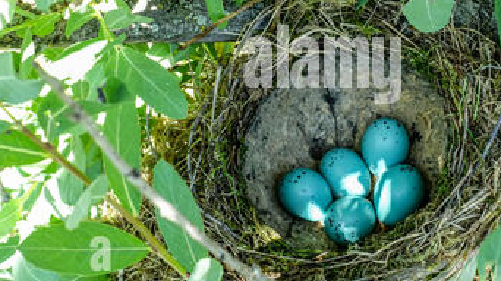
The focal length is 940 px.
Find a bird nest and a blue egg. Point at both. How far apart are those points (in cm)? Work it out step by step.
Bird nest: at (453, 161), depth ≈ 38.7 cm
Blue egg: at (397, 193), depth ≈ 40.1 cm
Gap across the image ≈ 2.6 cm
Depth gap = 40.1 − 38.7 = 1.4 cm
Straight-line distance = √(gap across the image² + depth gap²) = √(2.6² + 1.4²) = 3.0 cm
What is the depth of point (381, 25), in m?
0.394
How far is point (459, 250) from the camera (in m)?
0.356
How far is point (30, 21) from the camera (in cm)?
33.6
